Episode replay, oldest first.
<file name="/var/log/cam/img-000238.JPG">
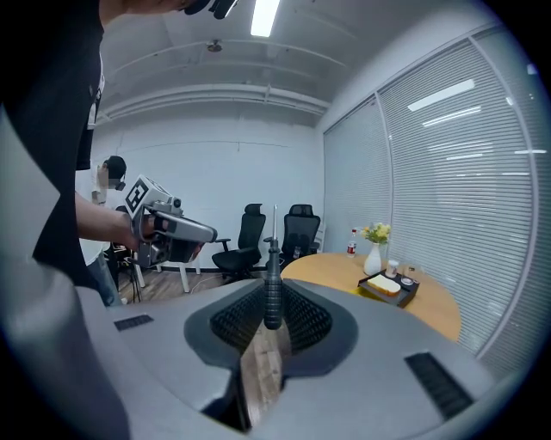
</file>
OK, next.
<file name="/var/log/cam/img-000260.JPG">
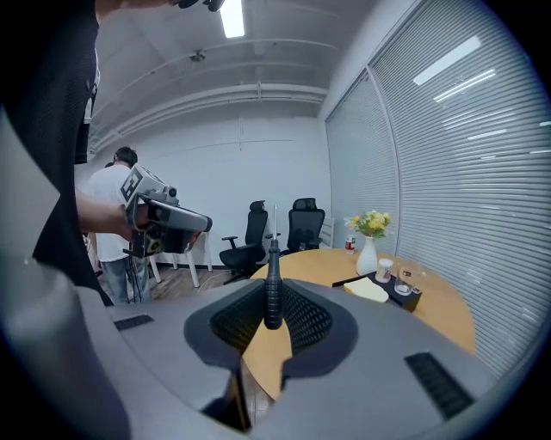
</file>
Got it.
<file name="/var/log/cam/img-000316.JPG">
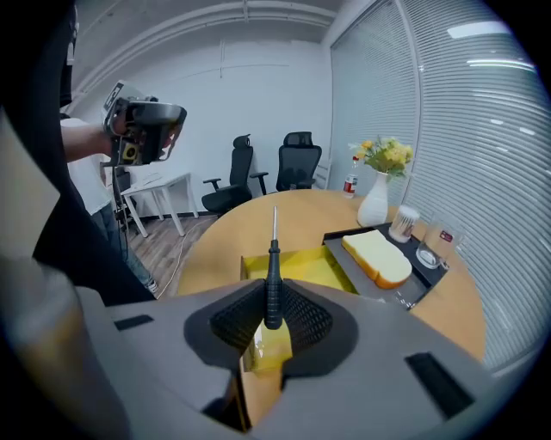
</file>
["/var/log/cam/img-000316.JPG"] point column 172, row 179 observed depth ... 4.4 ft
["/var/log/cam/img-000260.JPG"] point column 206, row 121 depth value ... 6.2 ft
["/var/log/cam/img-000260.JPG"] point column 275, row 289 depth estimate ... 0.4 ft
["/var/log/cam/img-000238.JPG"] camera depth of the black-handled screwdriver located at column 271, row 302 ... 0.3 ft
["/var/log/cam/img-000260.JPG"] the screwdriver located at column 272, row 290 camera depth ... 0.4 ft
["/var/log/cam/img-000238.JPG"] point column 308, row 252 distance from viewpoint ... 5.4 ft
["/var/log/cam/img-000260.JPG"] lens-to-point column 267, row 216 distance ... 5.5 ft
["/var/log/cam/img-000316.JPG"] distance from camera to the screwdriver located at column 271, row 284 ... 0.4 ft
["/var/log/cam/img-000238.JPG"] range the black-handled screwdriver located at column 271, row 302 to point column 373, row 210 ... 4.7 ft
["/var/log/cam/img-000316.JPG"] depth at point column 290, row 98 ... 4.3 ft
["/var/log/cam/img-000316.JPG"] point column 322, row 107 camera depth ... 4.4 ft
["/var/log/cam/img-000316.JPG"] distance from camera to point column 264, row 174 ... 4.5 ft
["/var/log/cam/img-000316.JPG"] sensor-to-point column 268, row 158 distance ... 5.5 ft
